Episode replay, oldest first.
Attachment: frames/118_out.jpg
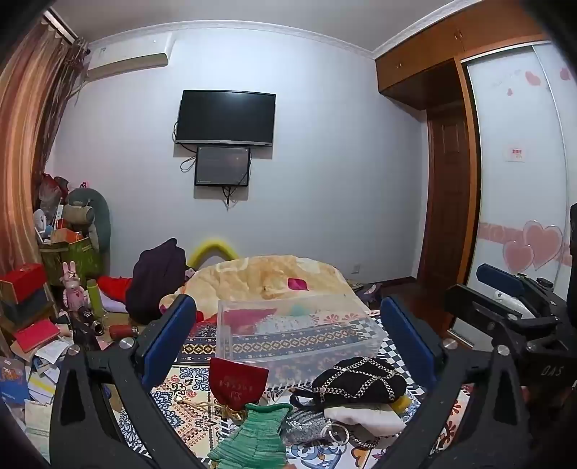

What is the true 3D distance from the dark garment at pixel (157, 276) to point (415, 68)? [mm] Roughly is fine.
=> Approx. 2286 mm
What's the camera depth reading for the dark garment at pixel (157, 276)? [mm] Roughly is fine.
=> Approx. 795 mm
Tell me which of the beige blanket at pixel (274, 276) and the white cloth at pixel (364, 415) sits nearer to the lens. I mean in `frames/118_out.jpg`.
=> The white cloth
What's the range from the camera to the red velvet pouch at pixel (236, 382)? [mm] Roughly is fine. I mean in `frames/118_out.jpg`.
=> Approx. 219 mm
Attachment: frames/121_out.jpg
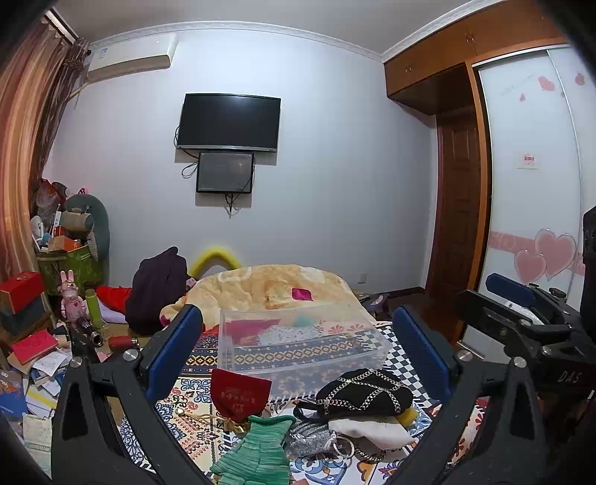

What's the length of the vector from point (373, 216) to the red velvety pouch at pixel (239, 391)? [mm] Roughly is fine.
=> Approx. 1929 mm
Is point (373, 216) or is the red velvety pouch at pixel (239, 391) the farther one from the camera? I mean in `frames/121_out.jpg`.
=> Point (373, 216)
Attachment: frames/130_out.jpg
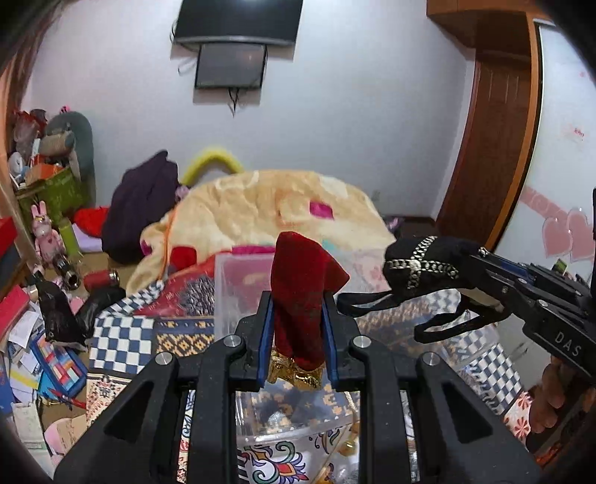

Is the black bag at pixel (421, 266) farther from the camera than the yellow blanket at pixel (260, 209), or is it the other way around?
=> The yellow blanket
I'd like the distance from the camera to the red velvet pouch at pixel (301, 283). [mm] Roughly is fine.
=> Approx. 100 mm
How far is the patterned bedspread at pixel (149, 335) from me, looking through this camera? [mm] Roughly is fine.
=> Approx. 191 mm
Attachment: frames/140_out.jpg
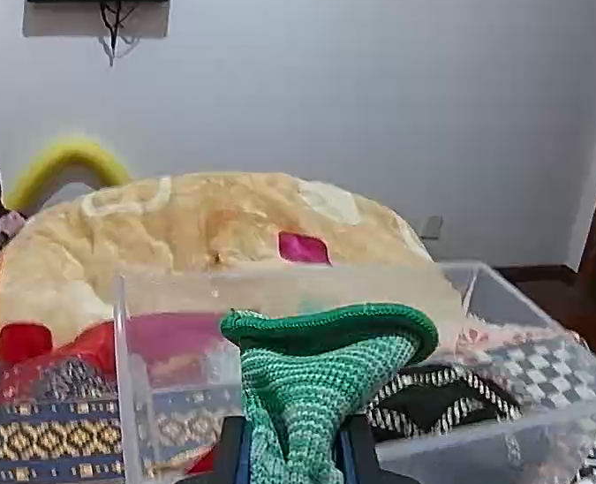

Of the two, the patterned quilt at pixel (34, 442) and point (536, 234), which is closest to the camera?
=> The patterned quilt at pixel (34, 442)
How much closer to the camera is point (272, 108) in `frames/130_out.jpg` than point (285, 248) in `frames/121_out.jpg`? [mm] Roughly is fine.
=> 525 mm
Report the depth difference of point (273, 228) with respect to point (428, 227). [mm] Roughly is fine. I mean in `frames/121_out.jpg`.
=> Approx. -499 mm
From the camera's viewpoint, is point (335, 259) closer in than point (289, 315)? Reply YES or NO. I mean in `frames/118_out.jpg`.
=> NO
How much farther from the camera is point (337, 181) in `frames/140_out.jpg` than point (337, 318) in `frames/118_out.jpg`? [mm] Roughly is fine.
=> 1358 mm
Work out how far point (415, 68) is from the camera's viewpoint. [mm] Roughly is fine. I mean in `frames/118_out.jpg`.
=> Approx. 1243 mm
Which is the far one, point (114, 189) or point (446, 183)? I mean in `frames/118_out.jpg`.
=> Point (446, 183)
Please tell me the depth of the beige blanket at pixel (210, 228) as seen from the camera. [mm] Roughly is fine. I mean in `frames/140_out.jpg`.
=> Approx. 827 mm
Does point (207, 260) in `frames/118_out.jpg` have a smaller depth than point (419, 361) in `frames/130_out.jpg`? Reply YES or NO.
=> NO
